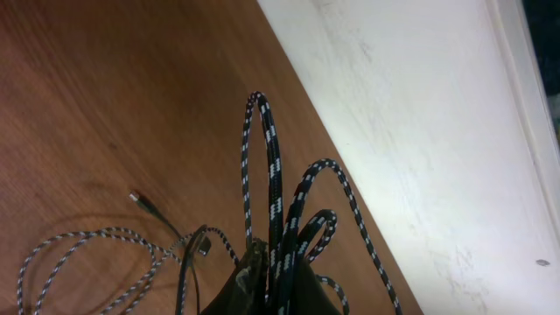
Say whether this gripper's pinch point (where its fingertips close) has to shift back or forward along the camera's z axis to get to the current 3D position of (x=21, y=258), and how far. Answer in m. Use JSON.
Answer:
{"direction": "forward", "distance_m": 0.225}

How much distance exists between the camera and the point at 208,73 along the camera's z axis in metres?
0.506

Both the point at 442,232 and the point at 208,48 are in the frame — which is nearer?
the point at 208,48

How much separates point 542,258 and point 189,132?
28.37 inches

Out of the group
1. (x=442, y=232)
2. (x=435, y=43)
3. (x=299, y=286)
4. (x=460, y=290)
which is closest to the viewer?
(x=299, y=286)

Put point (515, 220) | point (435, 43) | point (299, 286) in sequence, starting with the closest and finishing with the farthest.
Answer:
point (299, 286) → point (435, 43) → point (515, 220)

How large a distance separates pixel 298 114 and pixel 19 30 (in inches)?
18.56

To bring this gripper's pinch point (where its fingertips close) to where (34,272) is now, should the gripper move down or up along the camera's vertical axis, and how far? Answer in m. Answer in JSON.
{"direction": "down", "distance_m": 0.099}

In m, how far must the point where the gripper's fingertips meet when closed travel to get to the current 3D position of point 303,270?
0.023

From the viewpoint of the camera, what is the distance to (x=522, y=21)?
0.404 metres

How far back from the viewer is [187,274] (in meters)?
0.438

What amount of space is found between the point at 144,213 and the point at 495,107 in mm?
575

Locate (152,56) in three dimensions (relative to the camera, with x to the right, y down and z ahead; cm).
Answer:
(-20.2, -16.0, 44.5)

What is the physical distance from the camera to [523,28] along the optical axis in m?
0.405

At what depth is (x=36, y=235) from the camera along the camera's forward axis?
1.084ft

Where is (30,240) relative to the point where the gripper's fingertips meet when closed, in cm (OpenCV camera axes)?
(-29.0, 6.2, 23.1)

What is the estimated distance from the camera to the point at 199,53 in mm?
500

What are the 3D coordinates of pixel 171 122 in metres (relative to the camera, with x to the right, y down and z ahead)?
(-0.173, -0.056, 0.452)

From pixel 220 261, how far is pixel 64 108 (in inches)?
12.50

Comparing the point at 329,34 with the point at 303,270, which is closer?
the point at 303,270

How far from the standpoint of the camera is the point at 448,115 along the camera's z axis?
0.512 m

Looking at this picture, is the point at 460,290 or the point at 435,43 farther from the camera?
the point at 460,290

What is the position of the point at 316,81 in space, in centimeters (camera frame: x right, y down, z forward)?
(8.0, -17.2, 64.0)

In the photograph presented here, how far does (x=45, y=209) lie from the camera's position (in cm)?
33.8

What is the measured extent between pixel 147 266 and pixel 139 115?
0.221m

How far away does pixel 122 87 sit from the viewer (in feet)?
1.351

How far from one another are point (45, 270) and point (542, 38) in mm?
747
